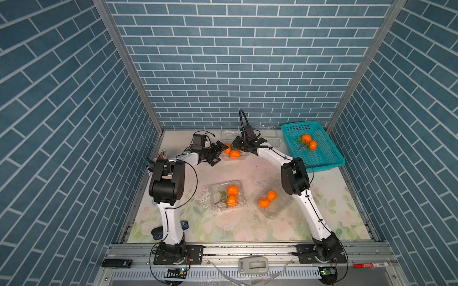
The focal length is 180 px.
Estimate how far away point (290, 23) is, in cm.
77.6
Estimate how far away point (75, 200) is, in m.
0.605
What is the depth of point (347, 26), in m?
0.787
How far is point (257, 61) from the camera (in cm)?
89.9
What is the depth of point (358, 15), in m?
0.756
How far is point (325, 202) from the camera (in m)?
0.912
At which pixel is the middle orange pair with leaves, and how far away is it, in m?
(305, 138), 1.129 m
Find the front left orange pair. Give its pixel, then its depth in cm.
(230, 197), 86.6 cm
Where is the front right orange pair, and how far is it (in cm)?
(264, 202), 85.6 cm
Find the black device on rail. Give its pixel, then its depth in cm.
(112, 263), 69.3 cm
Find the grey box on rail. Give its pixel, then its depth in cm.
(250, 265), 70.7 cm
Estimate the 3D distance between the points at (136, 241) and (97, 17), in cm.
95.8
